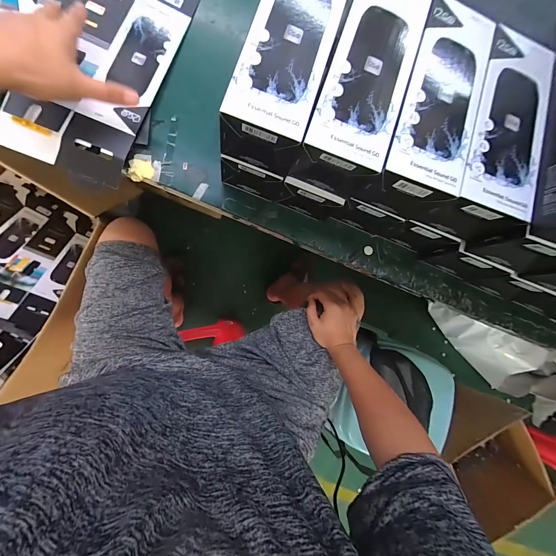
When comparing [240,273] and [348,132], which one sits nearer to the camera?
[348,132]

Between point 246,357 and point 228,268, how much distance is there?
1.888 feet

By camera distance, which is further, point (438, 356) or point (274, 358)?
point (438, 356)

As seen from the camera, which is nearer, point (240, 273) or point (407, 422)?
point (407, 422)

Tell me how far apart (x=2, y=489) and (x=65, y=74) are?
1.089 ft

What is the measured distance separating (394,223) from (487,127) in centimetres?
12.7

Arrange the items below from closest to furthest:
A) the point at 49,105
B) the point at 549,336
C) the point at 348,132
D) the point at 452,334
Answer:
the point at 348,132 → the point at 49,105 → the point at 549,336 → the point at 452,334

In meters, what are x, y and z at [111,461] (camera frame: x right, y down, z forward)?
(-0.137, 0.150, 0.230)

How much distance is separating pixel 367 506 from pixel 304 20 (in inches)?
20.93

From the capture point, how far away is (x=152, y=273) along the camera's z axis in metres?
0.578

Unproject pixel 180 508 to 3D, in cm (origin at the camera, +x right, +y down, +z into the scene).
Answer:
(-8.3, 19.1, 24.0)

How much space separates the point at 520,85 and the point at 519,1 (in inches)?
4.88

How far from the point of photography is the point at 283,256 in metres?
1.067

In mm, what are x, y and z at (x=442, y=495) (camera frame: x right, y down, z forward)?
(176, 233, 323)

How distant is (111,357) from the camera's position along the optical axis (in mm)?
480

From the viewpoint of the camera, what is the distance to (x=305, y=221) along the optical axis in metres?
0.378

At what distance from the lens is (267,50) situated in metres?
0.233

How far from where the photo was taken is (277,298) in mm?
1048

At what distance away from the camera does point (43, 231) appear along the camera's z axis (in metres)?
0.705

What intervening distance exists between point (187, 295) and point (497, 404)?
1.133m

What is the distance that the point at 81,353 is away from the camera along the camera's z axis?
0.483 metres

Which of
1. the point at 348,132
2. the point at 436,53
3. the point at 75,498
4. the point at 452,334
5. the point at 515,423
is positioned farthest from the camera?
the point at 452,334

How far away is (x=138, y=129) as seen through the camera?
337 mm
